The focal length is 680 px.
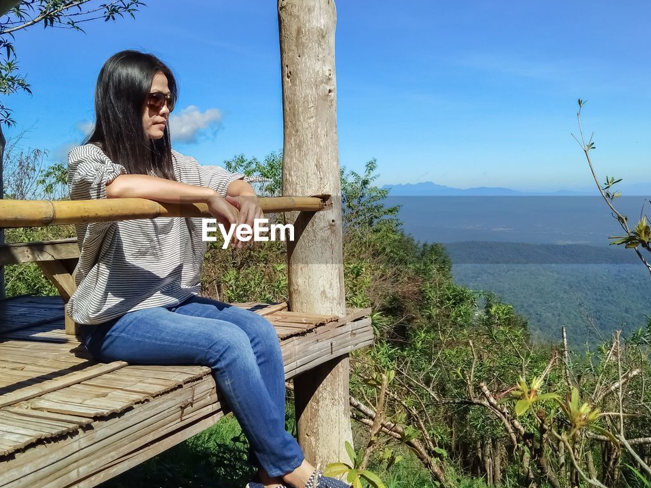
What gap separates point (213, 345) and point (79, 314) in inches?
19.8

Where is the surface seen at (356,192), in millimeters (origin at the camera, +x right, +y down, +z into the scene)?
(458, -760, 9991)

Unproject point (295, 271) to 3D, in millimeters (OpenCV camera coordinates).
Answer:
(-140, 126, 3090)

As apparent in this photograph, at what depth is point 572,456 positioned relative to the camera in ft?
6.25

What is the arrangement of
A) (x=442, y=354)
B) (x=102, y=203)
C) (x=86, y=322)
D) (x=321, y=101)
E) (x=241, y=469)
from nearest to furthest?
(x=102, y=203)
(x=86, y=322)
(x=321, y=101)
(x=241, y=469)
(x=442, y=354)

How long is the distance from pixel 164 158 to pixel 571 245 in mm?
25014

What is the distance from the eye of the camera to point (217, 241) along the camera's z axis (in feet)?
25.4

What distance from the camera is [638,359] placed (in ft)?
18.3

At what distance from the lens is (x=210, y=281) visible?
7.75 metres

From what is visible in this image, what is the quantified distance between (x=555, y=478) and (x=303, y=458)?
196 centimetres

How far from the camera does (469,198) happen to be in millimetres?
40071

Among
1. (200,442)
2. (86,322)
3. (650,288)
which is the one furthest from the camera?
(650,288)

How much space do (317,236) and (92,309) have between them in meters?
1.10

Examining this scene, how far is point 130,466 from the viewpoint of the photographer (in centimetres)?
193

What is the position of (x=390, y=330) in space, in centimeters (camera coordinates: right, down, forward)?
(82, 109, 858)

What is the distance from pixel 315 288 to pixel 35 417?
4.90ft

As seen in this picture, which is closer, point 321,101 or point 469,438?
point 321,101

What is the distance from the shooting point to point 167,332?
7.34 feet

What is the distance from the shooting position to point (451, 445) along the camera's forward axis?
5657mm

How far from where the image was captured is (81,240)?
237 centimetres

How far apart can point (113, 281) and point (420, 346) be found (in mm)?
5478

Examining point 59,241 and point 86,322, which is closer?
point 86,322

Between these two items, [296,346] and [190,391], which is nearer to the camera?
[190,391]
